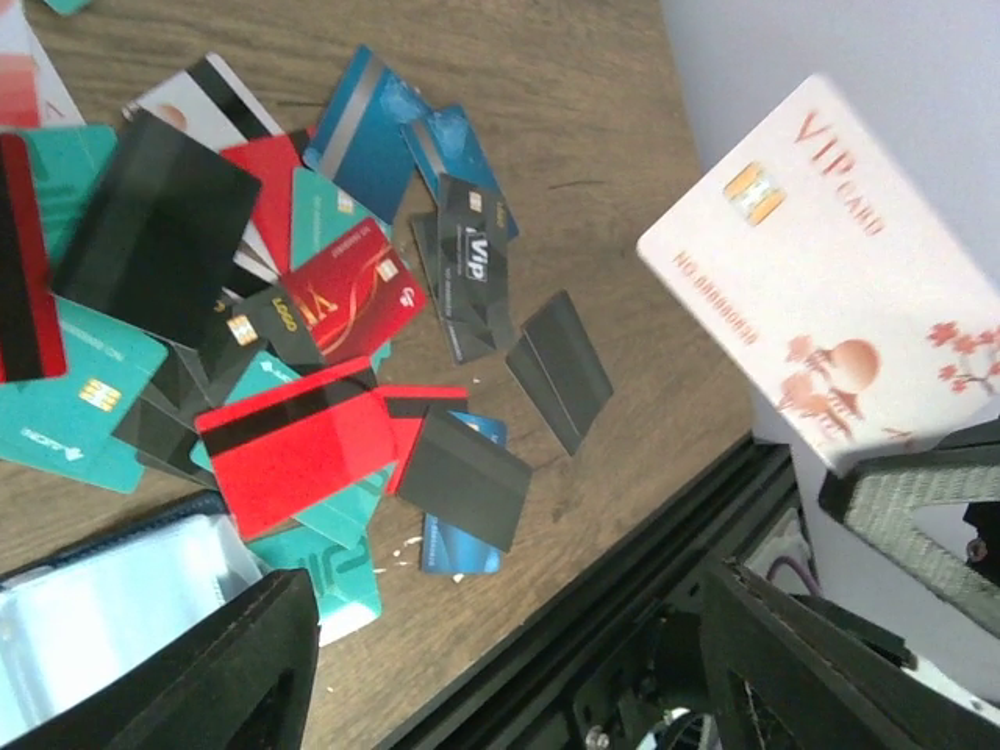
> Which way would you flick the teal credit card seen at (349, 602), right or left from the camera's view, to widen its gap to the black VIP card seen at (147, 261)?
right
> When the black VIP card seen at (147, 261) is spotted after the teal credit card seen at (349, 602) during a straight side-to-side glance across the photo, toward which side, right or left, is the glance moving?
left
